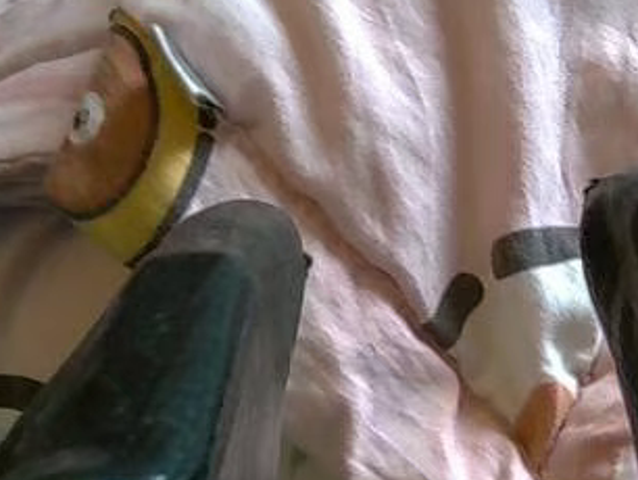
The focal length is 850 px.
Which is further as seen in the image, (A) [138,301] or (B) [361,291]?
(B) [361,291]

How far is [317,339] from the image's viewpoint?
0.214 metres

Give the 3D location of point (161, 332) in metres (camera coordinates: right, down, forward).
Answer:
(-0.012, 0.007, 0.064)

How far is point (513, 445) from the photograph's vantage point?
215 mm

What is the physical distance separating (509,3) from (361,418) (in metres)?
0.116

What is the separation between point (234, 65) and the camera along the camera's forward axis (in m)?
0.217

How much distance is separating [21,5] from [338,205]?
0.189 metres

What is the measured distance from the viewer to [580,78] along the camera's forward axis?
0.225 metres

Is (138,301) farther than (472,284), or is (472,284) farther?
(472,284)

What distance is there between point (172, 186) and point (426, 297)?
0.230ft

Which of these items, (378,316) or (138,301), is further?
(378,316)

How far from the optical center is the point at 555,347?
212 millimetres

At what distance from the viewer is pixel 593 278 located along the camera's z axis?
100 mm

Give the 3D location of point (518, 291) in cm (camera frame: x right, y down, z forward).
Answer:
(5.3, 1.4, 21.7)

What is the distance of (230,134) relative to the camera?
0.218m

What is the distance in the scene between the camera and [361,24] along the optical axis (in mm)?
222

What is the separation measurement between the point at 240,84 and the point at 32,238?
95mm

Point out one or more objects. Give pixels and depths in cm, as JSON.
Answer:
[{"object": "pink fabric", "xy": [440, 92], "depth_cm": 22.3}]
